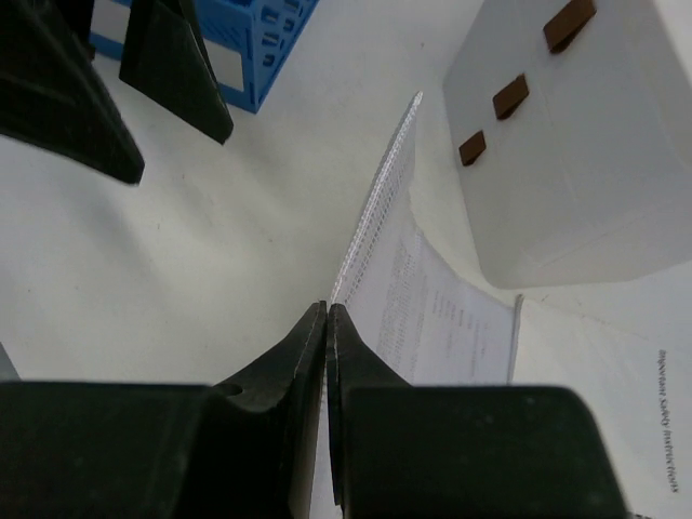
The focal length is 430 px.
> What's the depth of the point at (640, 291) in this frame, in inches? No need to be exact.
18
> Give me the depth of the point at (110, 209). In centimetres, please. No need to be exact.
40
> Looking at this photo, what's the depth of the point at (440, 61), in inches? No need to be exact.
20
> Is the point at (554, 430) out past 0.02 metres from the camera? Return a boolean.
true
